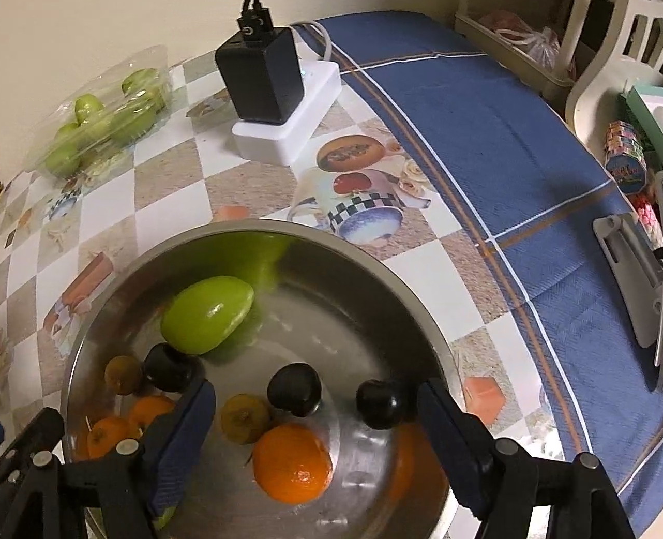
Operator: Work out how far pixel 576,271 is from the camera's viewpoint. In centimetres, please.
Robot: 18.0 centimetres
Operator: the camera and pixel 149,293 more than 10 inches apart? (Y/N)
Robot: N
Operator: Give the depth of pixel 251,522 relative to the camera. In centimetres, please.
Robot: 13.1 centimetres
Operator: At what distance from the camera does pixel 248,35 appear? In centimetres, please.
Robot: 14.8 centimetres
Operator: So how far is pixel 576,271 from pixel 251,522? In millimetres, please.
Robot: 268 millimetres
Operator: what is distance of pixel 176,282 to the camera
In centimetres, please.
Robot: 17.8 centimetres
